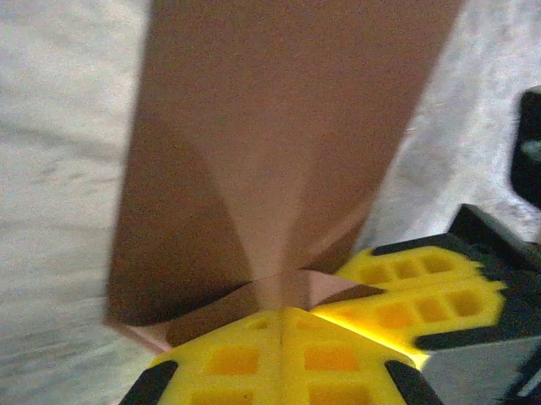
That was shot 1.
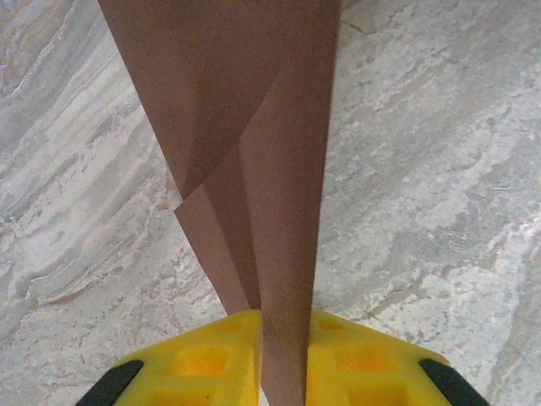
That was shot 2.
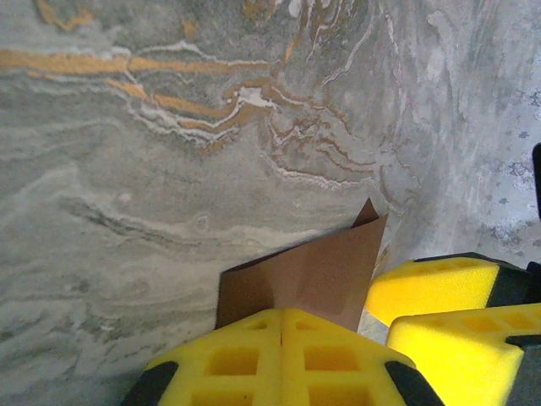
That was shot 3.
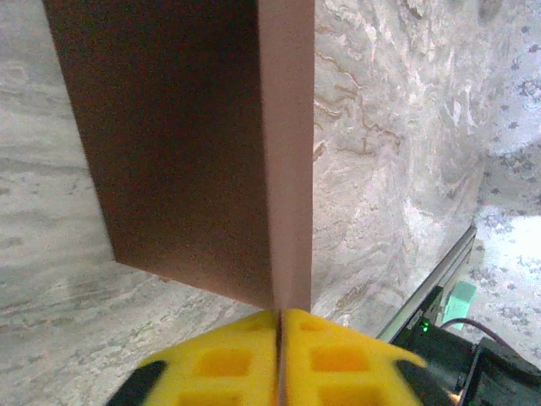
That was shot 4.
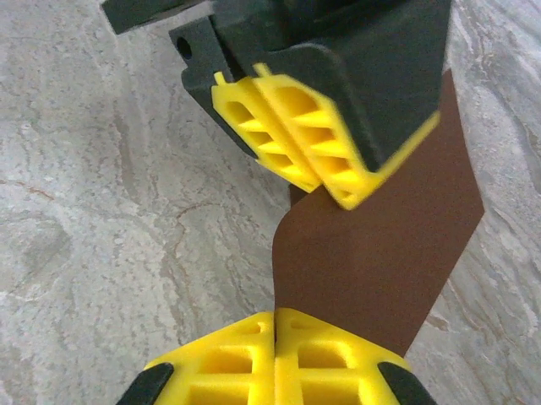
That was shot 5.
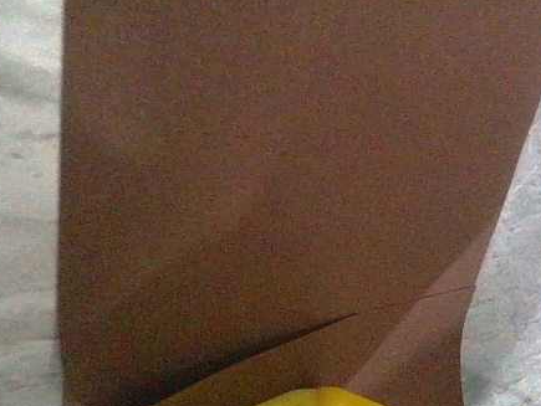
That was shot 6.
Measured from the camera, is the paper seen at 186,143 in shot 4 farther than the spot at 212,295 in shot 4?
no
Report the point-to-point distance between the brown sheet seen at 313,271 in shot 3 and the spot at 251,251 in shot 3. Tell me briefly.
3.3 centimeters
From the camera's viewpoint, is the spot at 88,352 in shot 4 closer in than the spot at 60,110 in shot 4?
no
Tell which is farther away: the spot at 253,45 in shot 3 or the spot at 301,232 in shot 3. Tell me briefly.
The farther one is the spot at 301,232 in shot 3.
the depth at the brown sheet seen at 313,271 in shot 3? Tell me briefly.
I'd say 10.6 centimeters.
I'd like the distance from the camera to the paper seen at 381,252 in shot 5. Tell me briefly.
Somewhere near 14.6 centimeters.
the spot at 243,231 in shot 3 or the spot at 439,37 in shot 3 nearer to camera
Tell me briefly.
It looks like the spot at 243,231 in shot 3 is nearer.
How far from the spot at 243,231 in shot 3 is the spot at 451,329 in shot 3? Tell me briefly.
Around 8.1 centimeters.
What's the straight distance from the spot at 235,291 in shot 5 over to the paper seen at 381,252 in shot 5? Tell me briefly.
Straight line: 6.6 centimeters.
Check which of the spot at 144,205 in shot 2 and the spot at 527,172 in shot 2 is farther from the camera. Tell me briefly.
The spot at 144,205 in shot 2 is further away.
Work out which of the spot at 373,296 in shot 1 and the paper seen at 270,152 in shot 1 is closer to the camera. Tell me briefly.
Pretty sure it's the paper seen at 270,152 in shot 1.
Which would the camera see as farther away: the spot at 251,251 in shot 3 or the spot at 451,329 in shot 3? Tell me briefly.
That would be the spot at 451,329 in shot 3.
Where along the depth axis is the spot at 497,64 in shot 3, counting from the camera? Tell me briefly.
Its depth is about 26.7 centimeters.
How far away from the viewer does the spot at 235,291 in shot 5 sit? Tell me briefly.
13.9 centimeters.
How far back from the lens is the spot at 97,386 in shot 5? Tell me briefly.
Maybe 11.0 centimeters.
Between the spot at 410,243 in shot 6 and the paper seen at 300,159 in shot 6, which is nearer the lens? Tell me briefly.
The paper seen at 300,159 in shot 6 is the nearer one.
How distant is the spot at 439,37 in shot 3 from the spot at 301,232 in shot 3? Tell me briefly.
About 11.3 centimeters apart.
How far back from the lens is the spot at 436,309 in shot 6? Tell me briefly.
I'd estimate 10.9 centimeters.
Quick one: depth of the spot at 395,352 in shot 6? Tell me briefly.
I'd estimate 10.2 centimeters.
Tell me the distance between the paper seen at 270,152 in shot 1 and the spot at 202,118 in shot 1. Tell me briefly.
About 2.1 centimeters.
